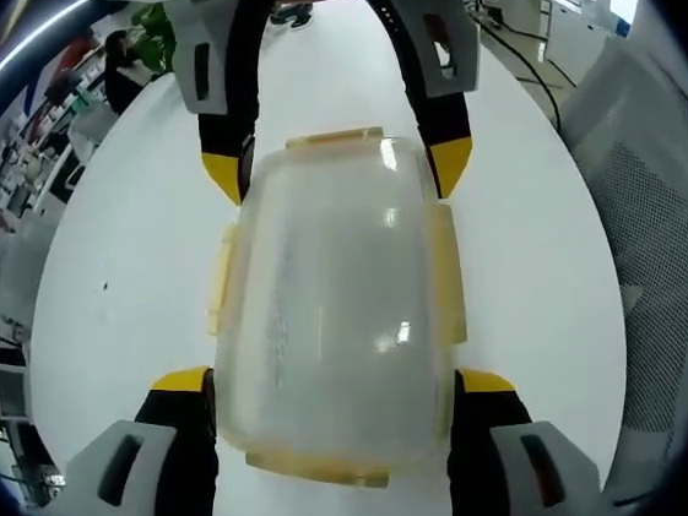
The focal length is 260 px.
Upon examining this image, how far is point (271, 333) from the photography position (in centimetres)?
14.2

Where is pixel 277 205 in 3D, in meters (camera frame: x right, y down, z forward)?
(-0.045, -0.035, 0.168)

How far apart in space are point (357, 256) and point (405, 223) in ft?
0.11

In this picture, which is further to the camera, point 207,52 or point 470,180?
point 470,180

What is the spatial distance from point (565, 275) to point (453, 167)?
0.14 m

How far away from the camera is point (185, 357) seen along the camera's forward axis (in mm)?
192

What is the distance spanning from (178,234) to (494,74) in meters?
0.47

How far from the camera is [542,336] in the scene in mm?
139

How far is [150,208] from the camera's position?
291mm

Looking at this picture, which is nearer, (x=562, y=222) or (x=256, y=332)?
(x=256, y=332)

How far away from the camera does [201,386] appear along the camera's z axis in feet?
0.27

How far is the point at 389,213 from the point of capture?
156mm

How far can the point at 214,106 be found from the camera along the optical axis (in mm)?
89

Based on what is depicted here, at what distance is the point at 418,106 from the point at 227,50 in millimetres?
82

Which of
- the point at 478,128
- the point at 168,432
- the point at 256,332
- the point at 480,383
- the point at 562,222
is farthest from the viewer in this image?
the point at 478,128

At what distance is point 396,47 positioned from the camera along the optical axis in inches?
2.93

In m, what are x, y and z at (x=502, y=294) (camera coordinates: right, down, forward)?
(0.111, 0.027, 0.158)
